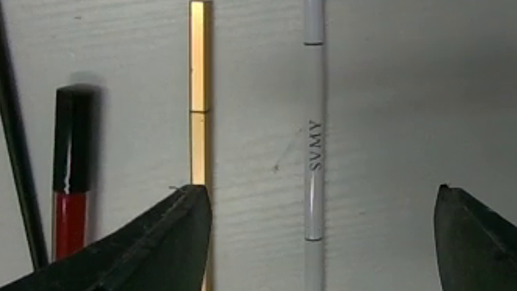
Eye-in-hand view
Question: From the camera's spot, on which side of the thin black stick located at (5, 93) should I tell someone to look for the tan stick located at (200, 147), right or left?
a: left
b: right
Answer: b

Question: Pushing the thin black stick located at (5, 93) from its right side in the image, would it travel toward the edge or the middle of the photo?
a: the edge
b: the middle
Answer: a

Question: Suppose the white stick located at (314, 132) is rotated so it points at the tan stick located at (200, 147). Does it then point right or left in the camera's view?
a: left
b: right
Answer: a

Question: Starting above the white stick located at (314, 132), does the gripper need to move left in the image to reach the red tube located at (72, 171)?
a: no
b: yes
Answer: b

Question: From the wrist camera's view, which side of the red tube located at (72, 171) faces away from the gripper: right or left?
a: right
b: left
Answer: b

